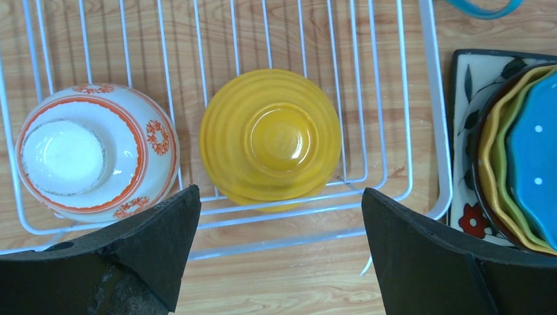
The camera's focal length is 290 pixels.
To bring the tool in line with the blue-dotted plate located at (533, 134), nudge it right.
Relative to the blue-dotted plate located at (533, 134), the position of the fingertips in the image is lower.
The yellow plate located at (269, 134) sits 0.066 meters from the gripper's fingertips.
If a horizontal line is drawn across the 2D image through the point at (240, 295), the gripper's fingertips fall above it.
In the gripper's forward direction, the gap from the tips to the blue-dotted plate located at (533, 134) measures 0.101 meters.
